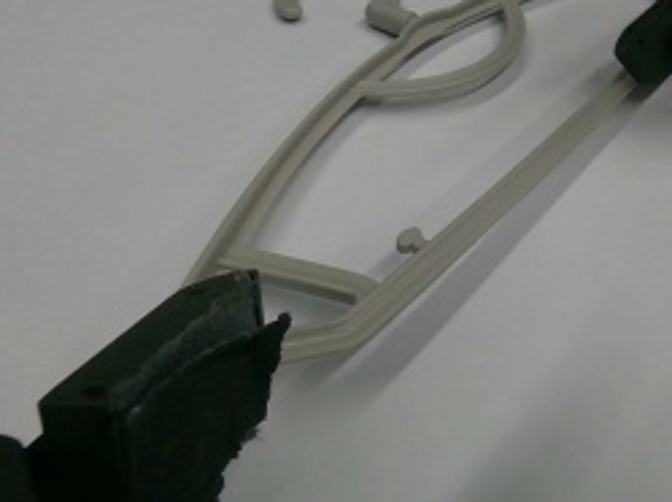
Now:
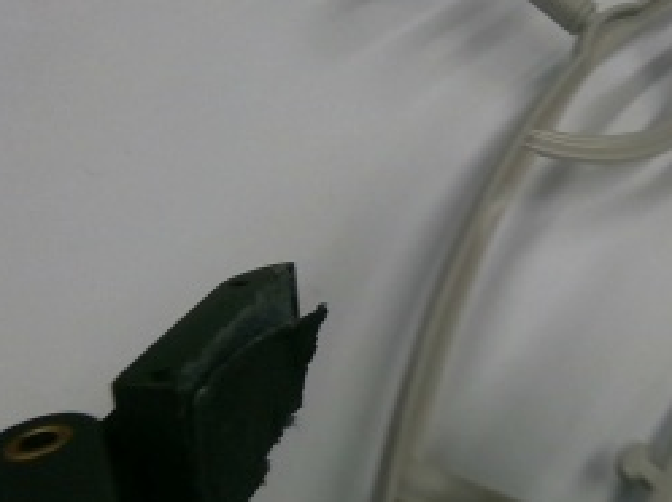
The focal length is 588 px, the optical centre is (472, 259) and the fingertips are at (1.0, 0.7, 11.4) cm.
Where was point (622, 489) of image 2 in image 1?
[395, 253]
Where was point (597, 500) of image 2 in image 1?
[375, 259]
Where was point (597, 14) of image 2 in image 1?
[417, 17]
